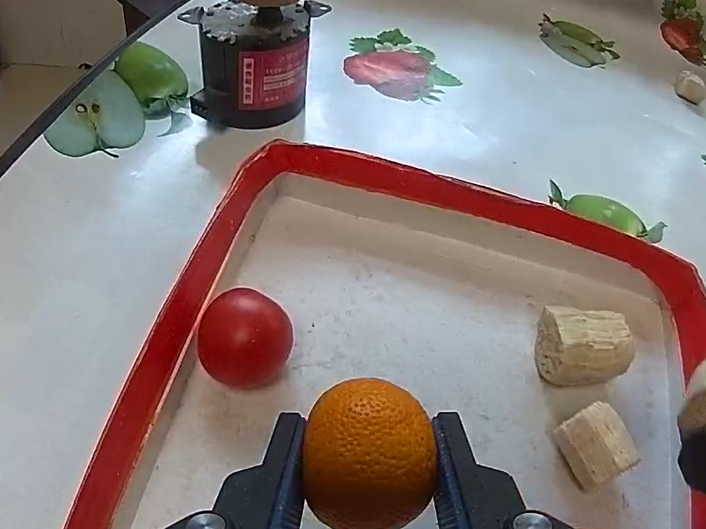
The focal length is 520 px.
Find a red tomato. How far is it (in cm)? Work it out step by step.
Pixel: (246, 337)
Opposite edges: (221, 383), (265, 295)
Span in pixels = √((265 - 221)² + (383 - 295)²) = 98 px
True span ≈ 3.2 cm
Distance from the camera = focal length · true span / span in pixels = 520 · 3.2 / 98 = 17.0 cm
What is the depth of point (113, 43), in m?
1.421
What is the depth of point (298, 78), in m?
0.251
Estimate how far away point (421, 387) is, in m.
0.185
